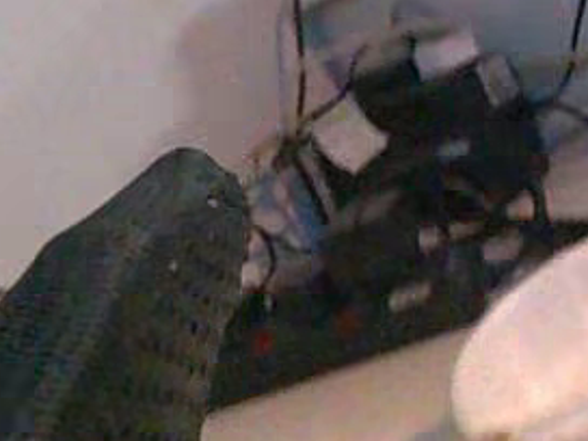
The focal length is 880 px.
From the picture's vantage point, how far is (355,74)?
0.700 m

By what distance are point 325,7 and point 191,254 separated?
741mm

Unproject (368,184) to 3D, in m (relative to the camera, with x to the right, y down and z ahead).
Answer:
(0.056, -0.027, 0.654)

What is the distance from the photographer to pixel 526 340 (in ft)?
0.819

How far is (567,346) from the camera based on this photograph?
0.250 metres

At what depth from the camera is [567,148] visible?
651mm

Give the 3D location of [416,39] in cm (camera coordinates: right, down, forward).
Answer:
(10.2, -15.2, 72.1)

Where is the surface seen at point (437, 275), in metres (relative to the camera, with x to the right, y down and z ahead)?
(0.077, 0.030, 0.470)

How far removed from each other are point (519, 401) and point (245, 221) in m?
0.146

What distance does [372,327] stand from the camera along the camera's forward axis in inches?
18.66

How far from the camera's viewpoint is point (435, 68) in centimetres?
63.9

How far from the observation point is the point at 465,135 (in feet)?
2.021

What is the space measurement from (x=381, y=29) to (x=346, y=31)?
0.143ft

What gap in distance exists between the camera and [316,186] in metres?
0.750

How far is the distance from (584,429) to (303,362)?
31.5 centimetres

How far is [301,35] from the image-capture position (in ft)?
2.639

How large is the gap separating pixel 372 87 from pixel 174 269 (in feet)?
1.955
